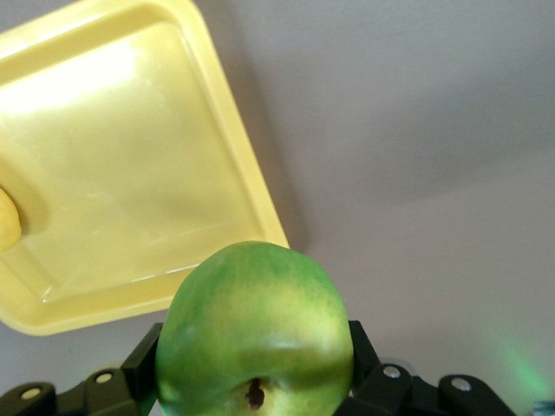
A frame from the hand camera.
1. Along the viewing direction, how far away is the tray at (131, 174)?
~301 millimetres
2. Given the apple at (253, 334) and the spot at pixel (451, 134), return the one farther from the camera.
the spot at pixel (451, 134)
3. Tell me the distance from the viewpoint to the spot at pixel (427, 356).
~422 millimetres
